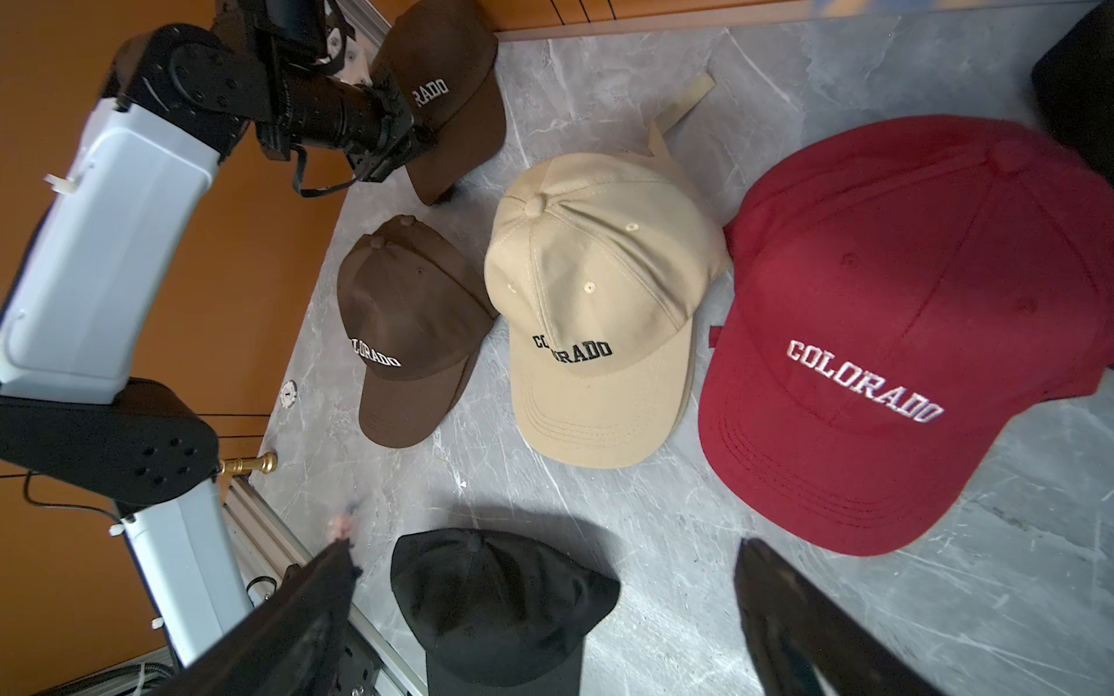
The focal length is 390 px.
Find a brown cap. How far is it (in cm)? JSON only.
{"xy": [419, 315], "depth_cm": 38.6}
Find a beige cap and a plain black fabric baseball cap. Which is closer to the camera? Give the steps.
Beige cap: pixel (609, 252), depth ≈ 28.1 cm
Plain black fabric baseball cap: pixel (501, 605), depth ≈ 31.7 cm
Compare the depths: 28.1 < 31.7
Answer: beige cap
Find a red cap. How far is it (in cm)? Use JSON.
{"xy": [922, 242], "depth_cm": 19.0}
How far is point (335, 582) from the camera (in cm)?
8.8
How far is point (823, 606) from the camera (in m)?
0.070
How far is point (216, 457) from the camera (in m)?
0.304
